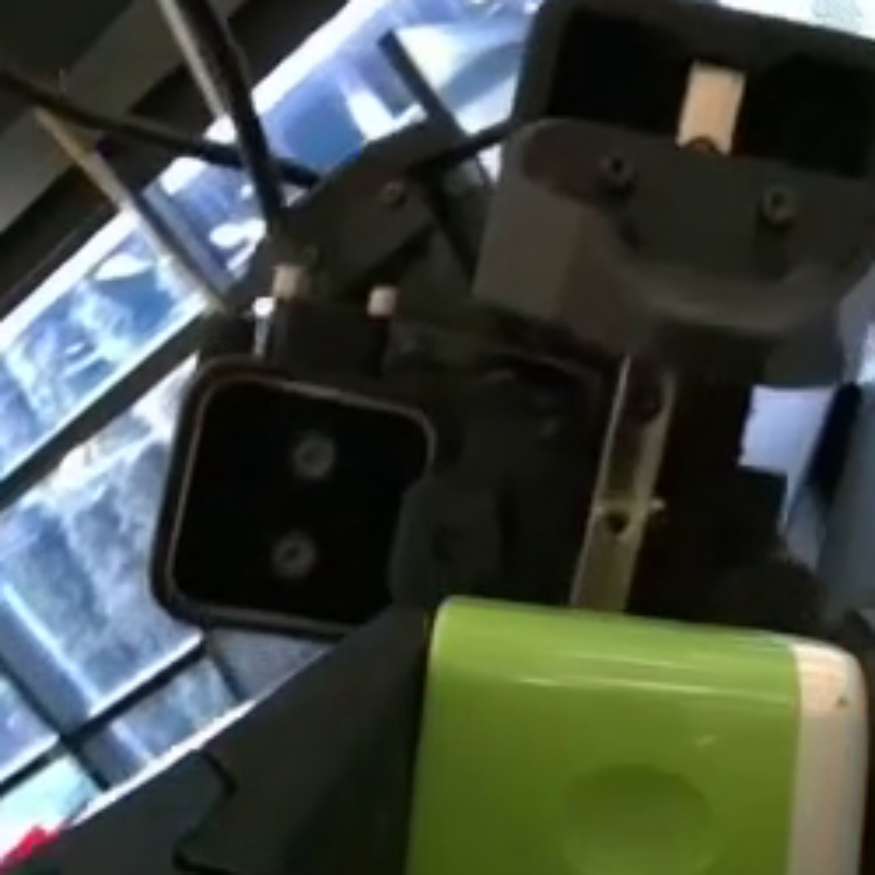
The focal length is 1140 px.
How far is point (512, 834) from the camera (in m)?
0.091
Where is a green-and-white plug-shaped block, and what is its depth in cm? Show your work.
Pixel: (635, 831)
Endpoints: (418, 784), (860, 833)
Size in pixels = sqrt((860 - 418)^2 + (833 - 784)^2) = 445 px
Actual size: about 3.6 cm
Depth = focal length * actual size / size in pixels = 1140 * 3.6 / 445 = 9.2 cm
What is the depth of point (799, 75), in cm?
18.3
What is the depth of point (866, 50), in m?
0.177
